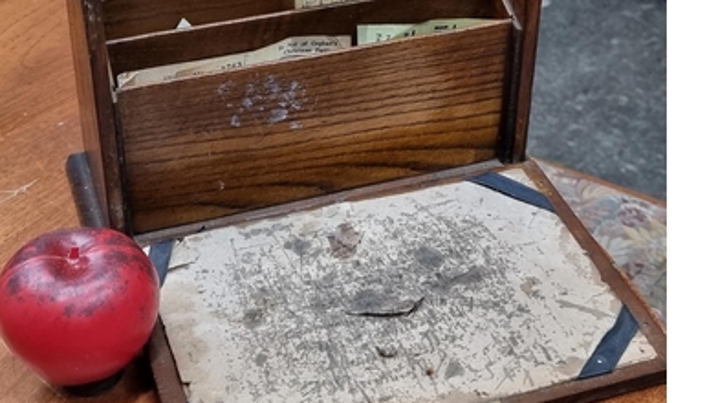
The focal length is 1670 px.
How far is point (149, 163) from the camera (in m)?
1.077
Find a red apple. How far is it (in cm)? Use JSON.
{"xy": [77, 304], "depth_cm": 94.0}
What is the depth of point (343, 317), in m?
1.021
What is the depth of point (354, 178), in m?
1.142
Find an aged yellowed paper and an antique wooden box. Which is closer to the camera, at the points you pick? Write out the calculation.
Aged yellowed paper: pixel (383, 312), depth ≈ 102.3 cm
Antique wooden box: pixel (359, 141), depth ≈ 113.1 cm
Comparison: 102.3 < 113.1
Closer to the camera: aged yellowed paper
